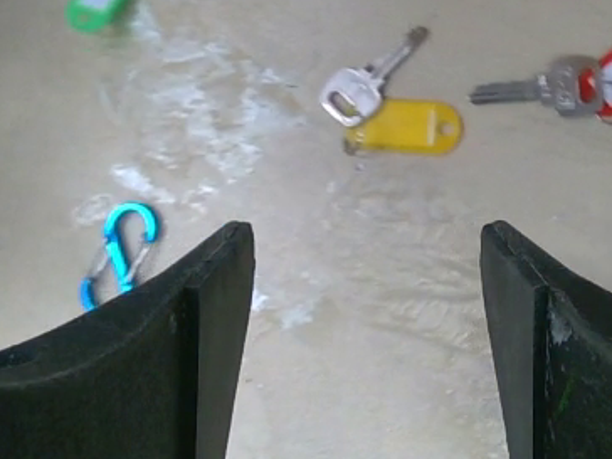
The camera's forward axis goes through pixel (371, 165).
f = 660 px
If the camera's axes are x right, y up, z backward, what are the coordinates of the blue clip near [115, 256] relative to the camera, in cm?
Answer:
(-11.1, -4.0, -28.7)
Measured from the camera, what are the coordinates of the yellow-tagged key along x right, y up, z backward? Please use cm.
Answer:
(1.8, 1.6, -27.5)
